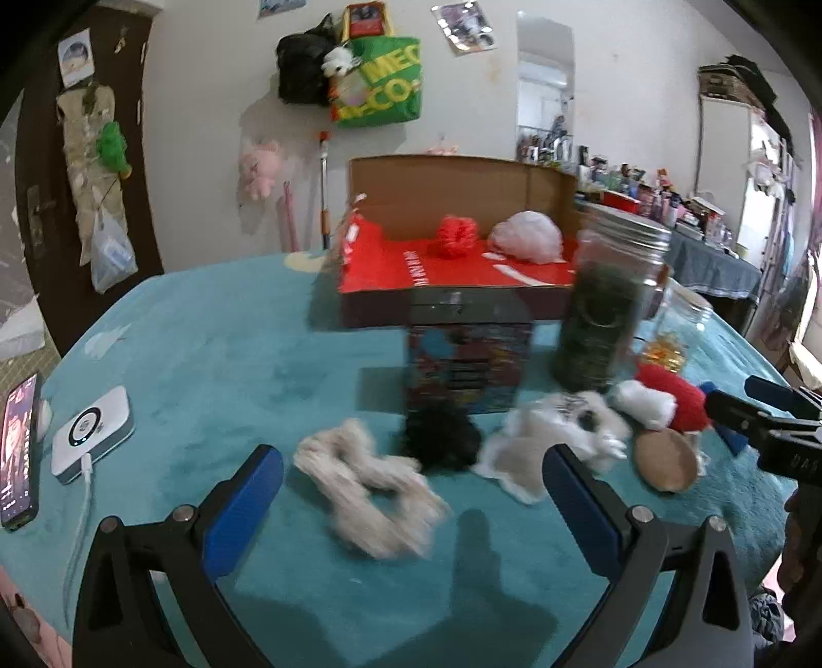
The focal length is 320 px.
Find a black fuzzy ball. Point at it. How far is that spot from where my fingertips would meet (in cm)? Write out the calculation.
Where the fingertips would meet: at (411, 438), depth ≈ 13.1 cm
Black fuzzy ball: at (442, 437), depth ≈ 14.5 cm
Ahead = object depth - fingertip depth = 14.5 - 13.1 = 1.4 cm
Right of the fingertips ≈ 1.5 cm
Down from the fingertips ≈ 0.3 cm
Straight-line distance = sqrt(ahead^2 + right^2 + down^2) = sqrt(1.4^2 + 1.5^2 + 0.3^2) = 2.1 cm
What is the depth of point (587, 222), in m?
0.160
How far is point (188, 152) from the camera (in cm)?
93.1
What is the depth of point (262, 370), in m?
0.221
